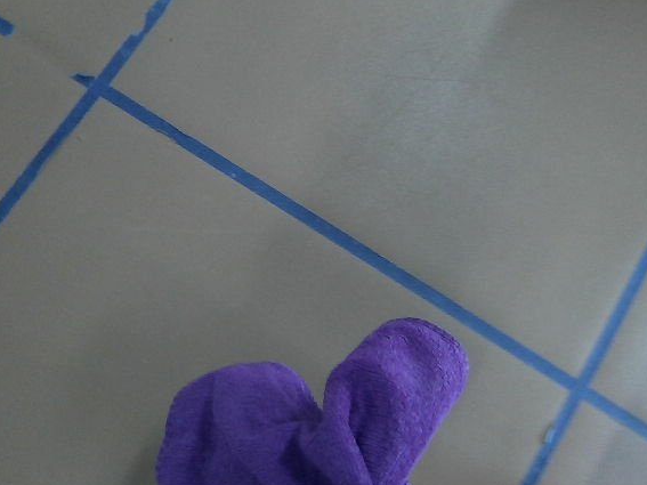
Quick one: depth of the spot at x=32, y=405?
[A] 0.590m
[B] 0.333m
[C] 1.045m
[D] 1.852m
B

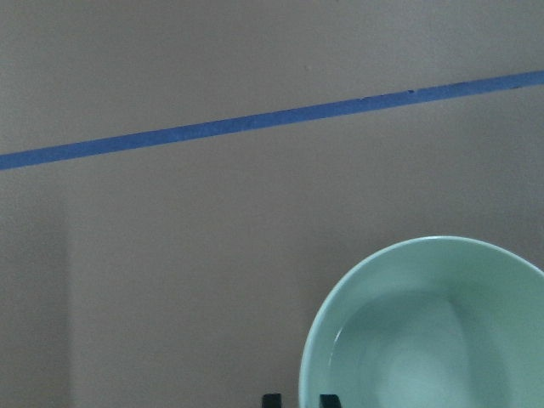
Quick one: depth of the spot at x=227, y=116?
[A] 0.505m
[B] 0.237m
B

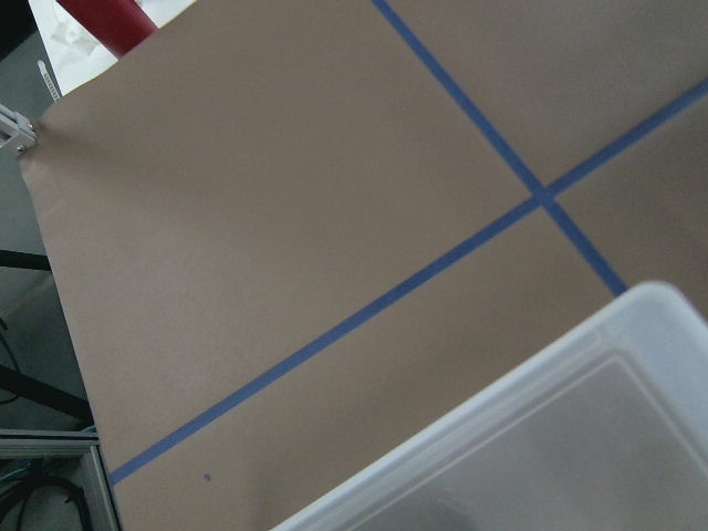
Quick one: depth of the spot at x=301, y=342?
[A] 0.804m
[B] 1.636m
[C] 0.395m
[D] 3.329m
C

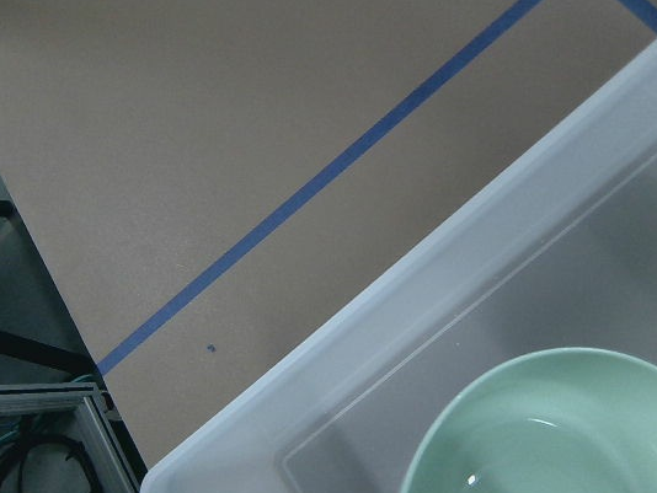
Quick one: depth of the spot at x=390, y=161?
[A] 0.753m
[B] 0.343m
B

